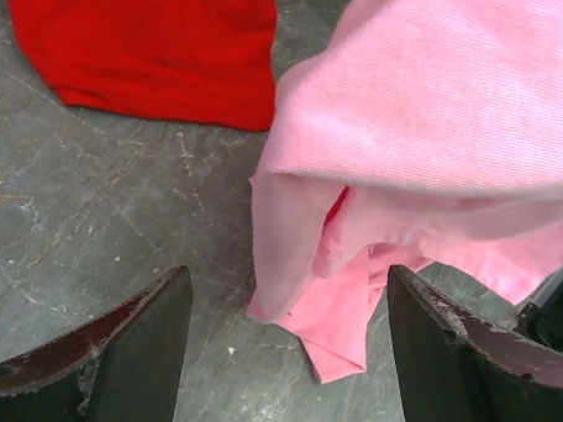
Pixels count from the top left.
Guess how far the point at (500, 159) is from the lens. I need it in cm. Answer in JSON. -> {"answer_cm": 12}
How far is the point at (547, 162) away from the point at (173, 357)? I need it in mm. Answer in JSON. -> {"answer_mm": 107}
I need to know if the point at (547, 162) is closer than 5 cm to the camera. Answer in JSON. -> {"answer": false}
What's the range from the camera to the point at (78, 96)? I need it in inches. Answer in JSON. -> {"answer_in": 14}
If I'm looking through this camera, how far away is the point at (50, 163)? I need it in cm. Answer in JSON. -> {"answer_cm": 34}
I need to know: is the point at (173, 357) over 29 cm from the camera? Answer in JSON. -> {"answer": false}
